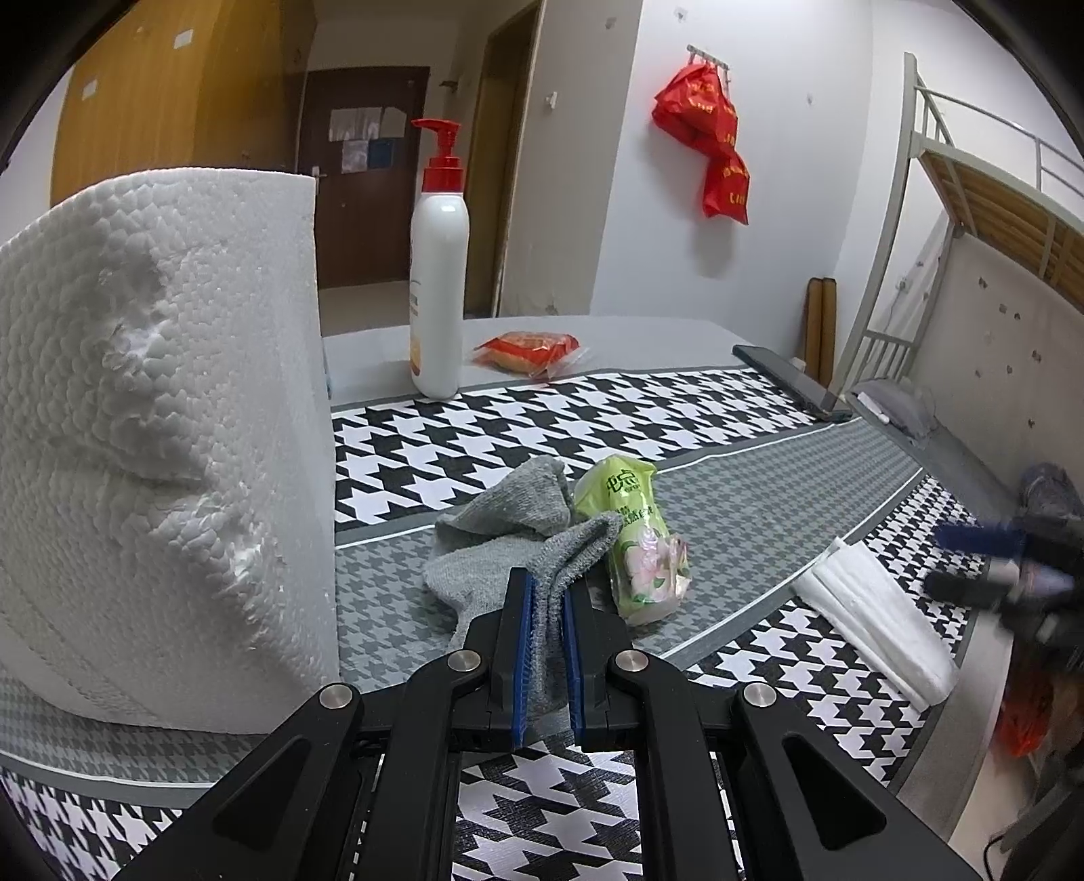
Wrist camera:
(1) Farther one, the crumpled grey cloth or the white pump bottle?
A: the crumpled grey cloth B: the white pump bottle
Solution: B: the white pump bottle
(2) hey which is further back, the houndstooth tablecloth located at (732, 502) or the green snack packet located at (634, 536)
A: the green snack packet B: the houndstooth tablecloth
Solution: B: the houndstooth tablecloth
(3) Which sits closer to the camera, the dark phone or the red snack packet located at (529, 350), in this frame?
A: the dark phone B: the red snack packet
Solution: B: the red snack packet
